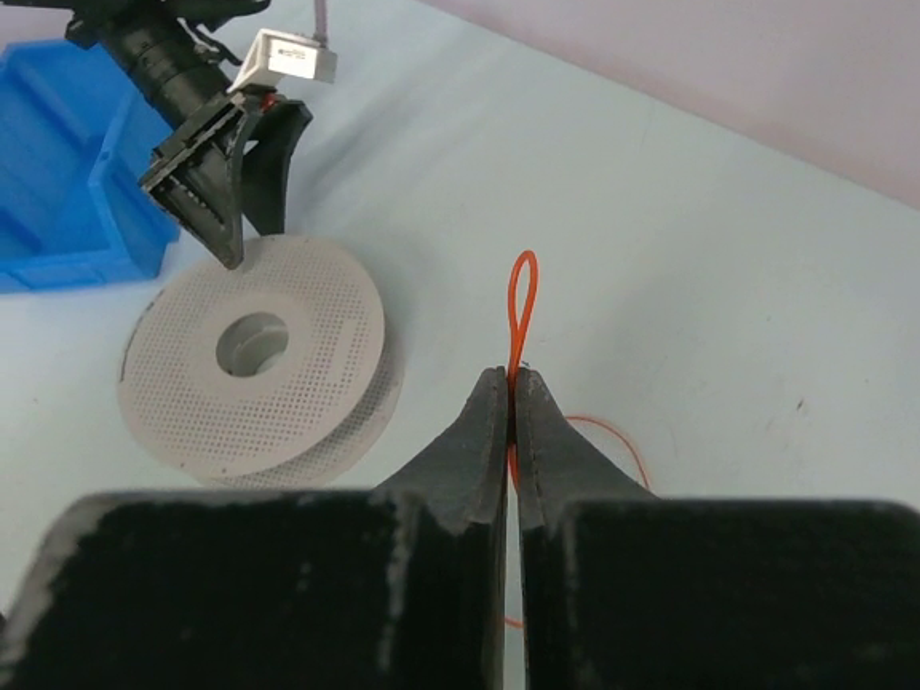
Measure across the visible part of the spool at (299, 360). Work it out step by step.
Real size: about 20.3 cm
Endpoints: (123, 360), (400, 360)
Apparent size = 400 - 123 = 277 px
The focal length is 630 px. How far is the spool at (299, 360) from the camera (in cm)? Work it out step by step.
Distance from the camera = focal length * real size / apparent size = 630 * 20.3 / 277 = 46.2 cm
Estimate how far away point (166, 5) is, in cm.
43.6
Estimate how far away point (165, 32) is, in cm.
43.7
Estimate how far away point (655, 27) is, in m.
0.61
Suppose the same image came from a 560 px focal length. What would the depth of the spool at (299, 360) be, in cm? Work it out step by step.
Distance from the camera = focal length * real size / apparent size = 560 * 20.3 / 277 = 41.0 cm
